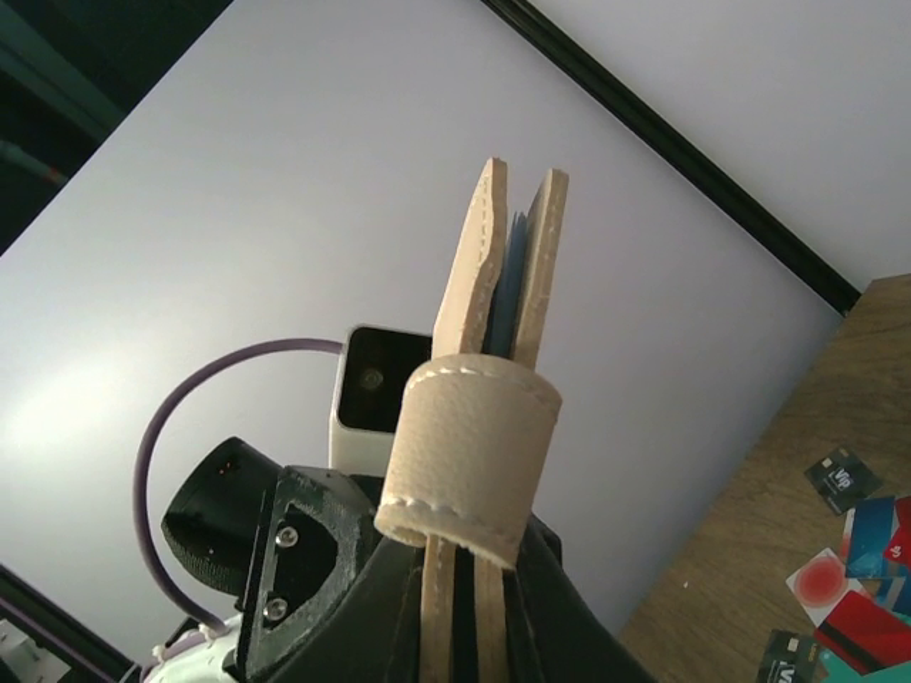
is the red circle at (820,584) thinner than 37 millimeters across nope
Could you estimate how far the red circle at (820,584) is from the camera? The red circle at (820,584) sits about 51.8 centimeters away.
